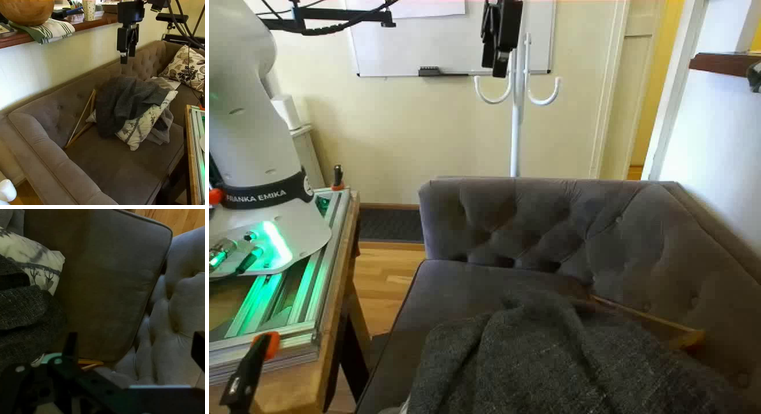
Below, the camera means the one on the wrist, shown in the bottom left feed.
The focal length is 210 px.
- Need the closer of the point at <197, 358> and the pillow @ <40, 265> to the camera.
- Pretty sure it's the point at <197, 358>.
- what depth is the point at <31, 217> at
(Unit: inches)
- 26.9 in, roughly.
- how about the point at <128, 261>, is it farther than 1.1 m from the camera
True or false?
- false
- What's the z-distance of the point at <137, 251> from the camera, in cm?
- Close to 76.7 cm.
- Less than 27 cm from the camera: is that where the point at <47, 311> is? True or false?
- false
